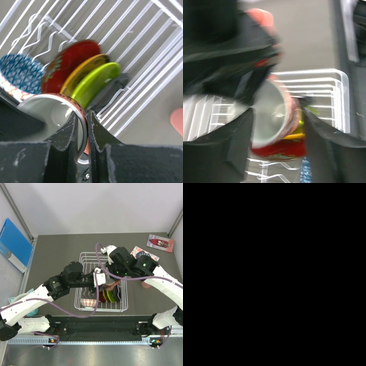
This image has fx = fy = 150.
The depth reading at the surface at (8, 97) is 15.9in.
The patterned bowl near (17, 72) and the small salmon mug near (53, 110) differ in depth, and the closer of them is the small salmon mug.
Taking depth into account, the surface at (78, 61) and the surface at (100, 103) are 3.8in apart.
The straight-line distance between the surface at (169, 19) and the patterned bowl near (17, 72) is 15.2in.
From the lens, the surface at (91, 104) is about 10.7in away.
